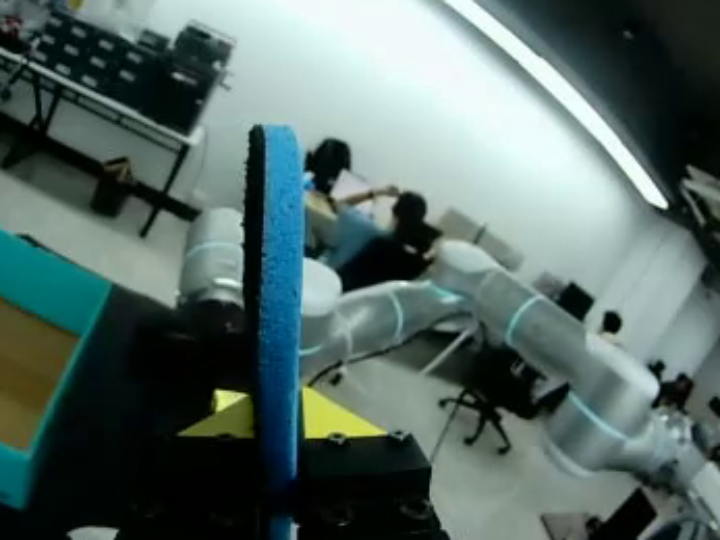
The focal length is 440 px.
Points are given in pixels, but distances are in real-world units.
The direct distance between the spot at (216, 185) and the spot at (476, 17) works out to 7.5 feet.
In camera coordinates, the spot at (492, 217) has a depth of 12.5 feet.
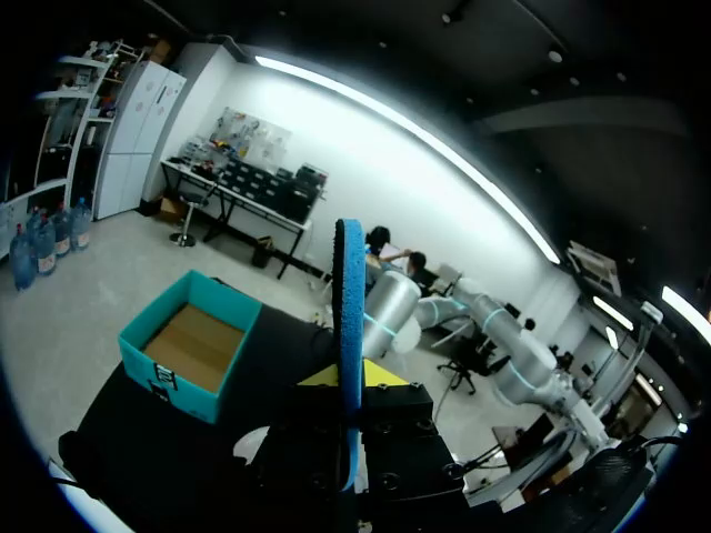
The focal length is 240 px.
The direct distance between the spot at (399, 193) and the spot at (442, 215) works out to 2.4 feet.
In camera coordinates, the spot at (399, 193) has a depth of 10.1 feet.
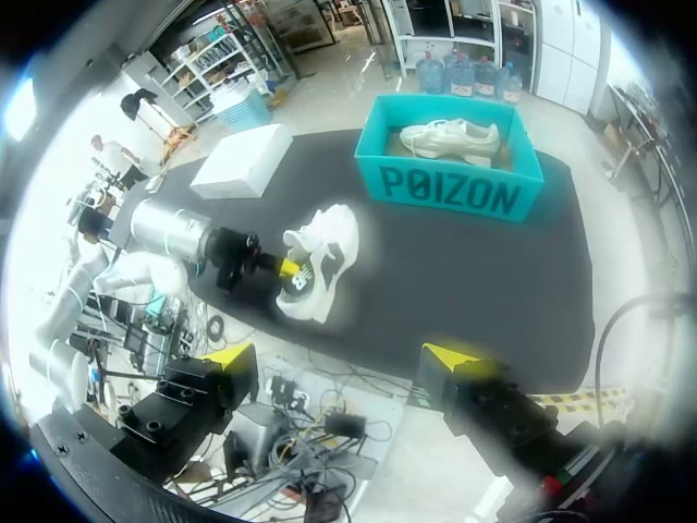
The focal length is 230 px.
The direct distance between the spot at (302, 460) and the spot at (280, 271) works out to 3.5 feet.
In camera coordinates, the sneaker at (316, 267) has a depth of 1.5 feet.
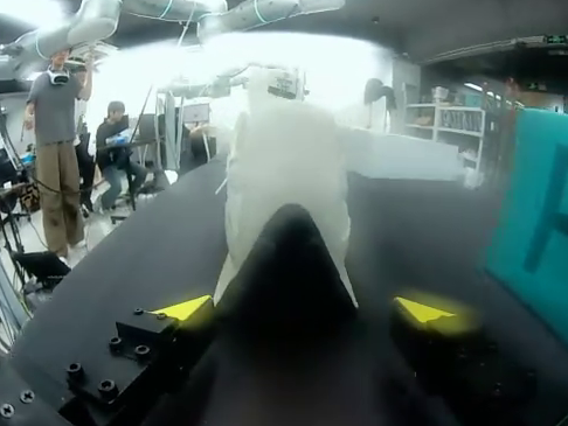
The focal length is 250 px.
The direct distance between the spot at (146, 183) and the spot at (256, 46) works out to 11.2 feet.
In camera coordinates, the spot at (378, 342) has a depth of 0.4 feet.
